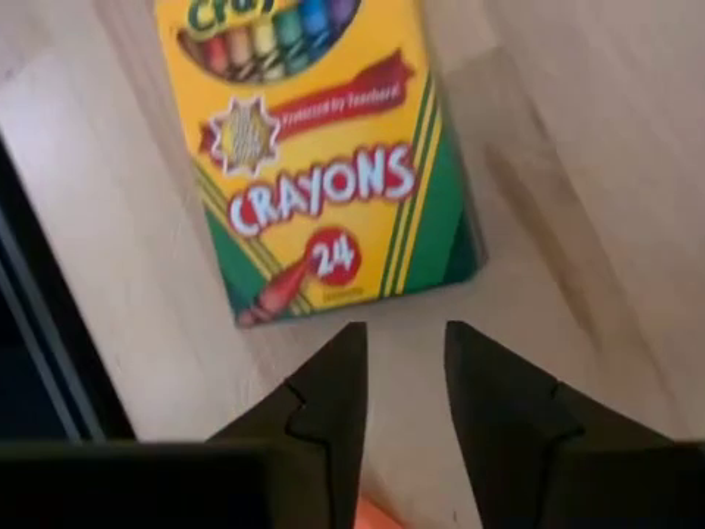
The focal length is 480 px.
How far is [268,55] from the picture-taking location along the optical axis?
120mm

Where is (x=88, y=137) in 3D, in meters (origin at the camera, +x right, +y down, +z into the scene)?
(-0.099, -0.048, 0.182)

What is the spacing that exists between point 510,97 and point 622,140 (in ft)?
0.10

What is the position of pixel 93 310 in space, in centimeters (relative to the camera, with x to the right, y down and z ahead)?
(-10.4, 1.8, 19.3)

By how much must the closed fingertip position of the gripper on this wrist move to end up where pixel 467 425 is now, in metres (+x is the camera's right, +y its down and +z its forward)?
(0.008, 0.012, -0.020)

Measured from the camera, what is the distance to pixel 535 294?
135 millimetres

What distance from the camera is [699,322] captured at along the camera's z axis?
122 millimetres

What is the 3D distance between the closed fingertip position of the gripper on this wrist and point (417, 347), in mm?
42

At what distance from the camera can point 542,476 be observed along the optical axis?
0.198 ft

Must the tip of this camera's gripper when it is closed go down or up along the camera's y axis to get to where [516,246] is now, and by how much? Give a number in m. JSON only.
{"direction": "up", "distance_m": 0.023}

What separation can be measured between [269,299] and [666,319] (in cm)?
10.7

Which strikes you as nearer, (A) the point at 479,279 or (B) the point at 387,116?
(B) the point at 387,116

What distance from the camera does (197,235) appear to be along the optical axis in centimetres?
17.1

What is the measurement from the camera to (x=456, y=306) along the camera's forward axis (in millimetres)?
144

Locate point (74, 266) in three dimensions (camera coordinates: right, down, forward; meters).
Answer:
(-0.112, 0.001, 0.193)

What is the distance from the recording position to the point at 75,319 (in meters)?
0.20

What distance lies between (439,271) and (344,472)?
5.9 cm

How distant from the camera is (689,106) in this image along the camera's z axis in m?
0.12

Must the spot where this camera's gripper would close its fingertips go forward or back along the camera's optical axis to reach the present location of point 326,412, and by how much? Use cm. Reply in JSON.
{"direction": "back", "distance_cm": 4.4}

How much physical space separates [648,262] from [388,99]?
0.08 metres

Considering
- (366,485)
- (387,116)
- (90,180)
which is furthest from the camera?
(90,180)

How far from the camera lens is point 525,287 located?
0.14 metres

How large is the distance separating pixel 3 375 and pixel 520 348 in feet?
0.70

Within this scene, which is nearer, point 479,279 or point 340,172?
point 340,172

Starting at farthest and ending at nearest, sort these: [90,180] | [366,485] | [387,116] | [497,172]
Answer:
[90,180] > [366,485] > [497,172] > [387,116]

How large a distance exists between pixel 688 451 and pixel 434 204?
8.1 cm

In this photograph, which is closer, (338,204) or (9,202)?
(338,204)
